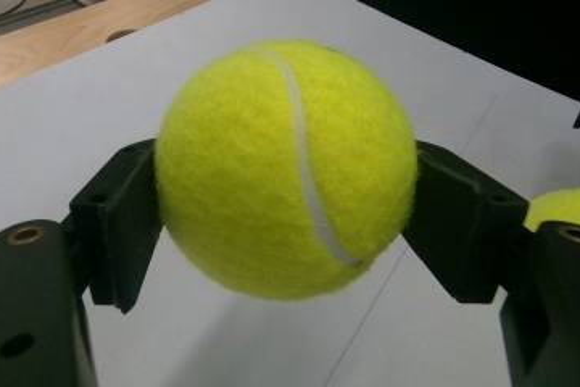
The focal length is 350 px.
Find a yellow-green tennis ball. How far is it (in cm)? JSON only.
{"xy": [285, 160], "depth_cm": 5.8}
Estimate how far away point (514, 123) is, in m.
0.329
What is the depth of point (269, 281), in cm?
6.8
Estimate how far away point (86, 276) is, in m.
0.072
